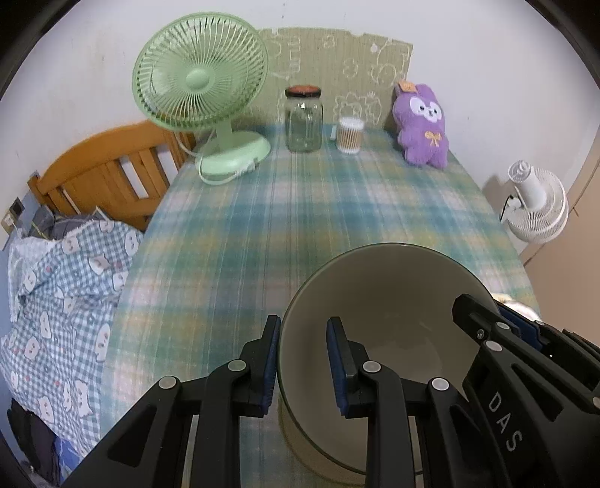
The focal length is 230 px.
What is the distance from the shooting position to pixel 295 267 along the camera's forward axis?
294 mm

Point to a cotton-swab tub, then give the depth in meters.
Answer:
(351, 135), 0.418 meters

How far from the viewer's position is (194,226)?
1.107 feet

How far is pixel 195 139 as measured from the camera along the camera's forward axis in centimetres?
52.6

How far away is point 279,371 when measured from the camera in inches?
3.66

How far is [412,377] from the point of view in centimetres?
13.7

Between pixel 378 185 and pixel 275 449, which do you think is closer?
pixel 275 449

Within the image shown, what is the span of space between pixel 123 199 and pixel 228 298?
724mm

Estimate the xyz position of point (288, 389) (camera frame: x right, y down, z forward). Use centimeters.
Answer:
(-0.6, 5.6, 9.0)

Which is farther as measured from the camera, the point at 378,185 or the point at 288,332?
the point at 378,185

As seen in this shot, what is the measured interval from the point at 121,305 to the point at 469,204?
65.2cm

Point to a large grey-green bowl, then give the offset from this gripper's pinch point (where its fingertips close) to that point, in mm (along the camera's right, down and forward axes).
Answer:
[394, 323], offset (63, 8, 15)

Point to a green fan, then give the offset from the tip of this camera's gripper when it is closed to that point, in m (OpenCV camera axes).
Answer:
[203,83], offset (-0.139, -0.285, 0.098)

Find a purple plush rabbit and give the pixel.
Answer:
(422, 124)

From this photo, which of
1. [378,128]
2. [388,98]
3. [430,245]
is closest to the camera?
[430,245]

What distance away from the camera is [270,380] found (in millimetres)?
80

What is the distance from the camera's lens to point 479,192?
40.7 centimetres

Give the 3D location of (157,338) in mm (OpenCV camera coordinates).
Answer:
(-181, 96, 235)

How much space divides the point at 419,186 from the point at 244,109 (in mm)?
357

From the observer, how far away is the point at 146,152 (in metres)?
0.503

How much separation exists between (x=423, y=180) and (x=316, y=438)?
0.483 metres

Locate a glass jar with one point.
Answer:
(304,120)
